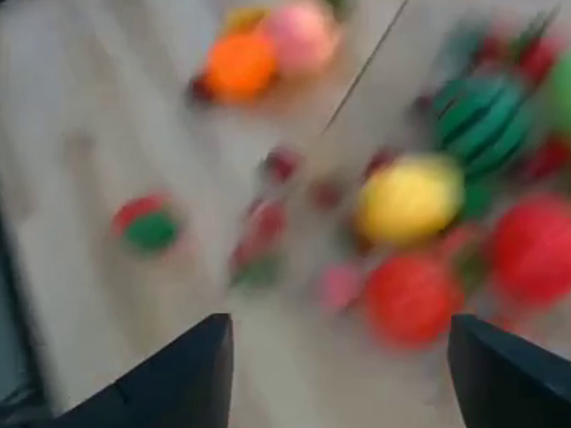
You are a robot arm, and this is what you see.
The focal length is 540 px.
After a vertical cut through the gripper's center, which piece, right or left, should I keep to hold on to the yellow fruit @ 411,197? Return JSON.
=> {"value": "right"}
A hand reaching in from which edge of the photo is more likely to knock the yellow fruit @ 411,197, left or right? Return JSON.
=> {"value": "right"}
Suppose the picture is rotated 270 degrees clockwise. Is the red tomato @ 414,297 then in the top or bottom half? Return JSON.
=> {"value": "top"}
